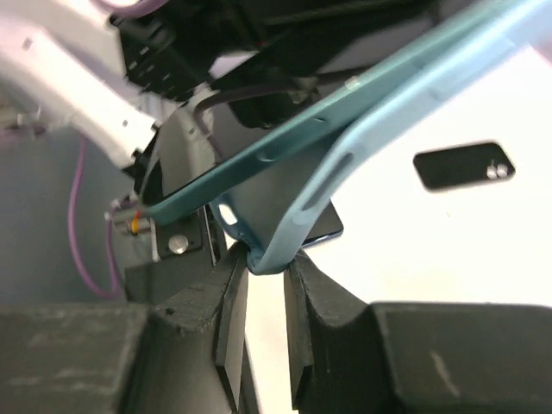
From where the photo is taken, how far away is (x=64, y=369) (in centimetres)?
3.0

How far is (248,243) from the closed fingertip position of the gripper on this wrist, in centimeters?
2.3

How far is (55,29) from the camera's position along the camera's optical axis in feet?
0.90

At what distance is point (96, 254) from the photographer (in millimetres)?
529

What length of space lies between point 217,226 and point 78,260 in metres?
0.22

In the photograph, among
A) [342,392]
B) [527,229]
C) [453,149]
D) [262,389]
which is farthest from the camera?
[453,149]

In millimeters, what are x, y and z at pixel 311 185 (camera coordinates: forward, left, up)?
(87, -10, 5)

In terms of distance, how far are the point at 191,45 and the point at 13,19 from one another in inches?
9.13

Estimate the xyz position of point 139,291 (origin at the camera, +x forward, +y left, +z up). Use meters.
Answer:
(0.492, 0.196, -0.125)

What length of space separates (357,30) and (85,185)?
0.61 metres

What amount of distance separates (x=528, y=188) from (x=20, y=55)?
0.69 metres

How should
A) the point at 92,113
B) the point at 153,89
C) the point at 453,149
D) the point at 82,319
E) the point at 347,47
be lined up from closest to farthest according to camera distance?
1. the point at 82,319
2. the point at 347,47
3. the point at 153,89
4. the point at 92,113
5. the point at 453,149

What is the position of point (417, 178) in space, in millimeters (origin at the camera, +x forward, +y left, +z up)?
(550, -234, 45)

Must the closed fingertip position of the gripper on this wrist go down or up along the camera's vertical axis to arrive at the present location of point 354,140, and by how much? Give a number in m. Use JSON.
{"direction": "up", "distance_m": 0.034}

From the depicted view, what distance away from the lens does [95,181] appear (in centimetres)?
60.0

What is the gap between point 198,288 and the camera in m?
0.09

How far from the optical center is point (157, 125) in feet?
1.44

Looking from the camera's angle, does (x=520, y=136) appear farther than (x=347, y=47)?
Yes

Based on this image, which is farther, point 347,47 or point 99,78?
point 99,78

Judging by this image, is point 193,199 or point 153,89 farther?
point 153,89

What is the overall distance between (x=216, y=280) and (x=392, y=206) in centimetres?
47.6

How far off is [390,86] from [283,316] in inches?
16.66

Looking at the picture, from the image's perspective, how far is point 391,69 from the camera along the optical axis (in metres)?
0.07

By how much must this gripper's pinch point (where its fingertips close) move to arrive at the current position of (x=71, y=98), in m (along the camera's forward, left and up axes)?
(0.224, 0.223, 0.138)

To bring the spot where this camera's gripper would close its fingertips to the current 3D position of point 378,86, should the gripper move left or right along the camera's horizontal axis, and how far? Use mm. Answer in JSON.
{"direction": "right", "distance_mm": 26}

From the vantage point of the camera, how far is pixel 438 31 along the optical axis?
0.241ft

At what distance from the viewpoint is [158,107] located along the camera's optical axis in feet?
2.22
